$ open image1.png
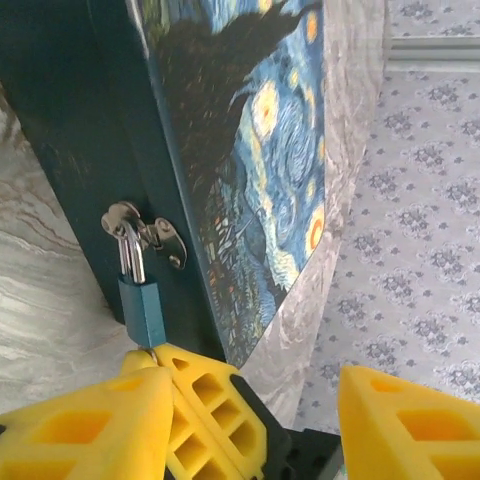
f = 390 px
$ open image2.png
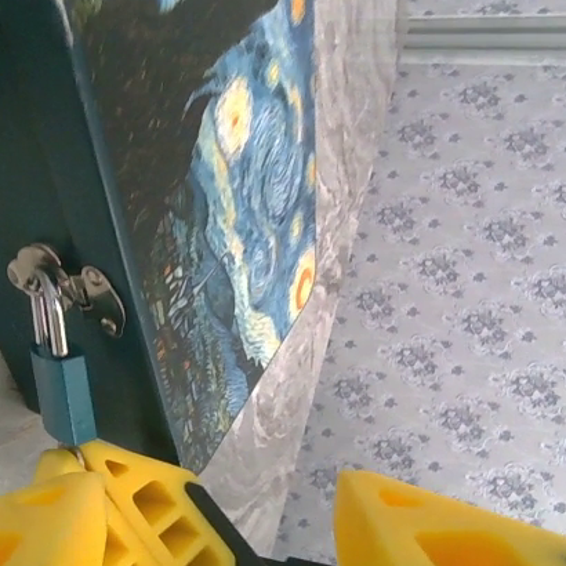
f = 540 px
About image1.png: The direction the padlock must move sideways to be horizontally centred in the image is right.
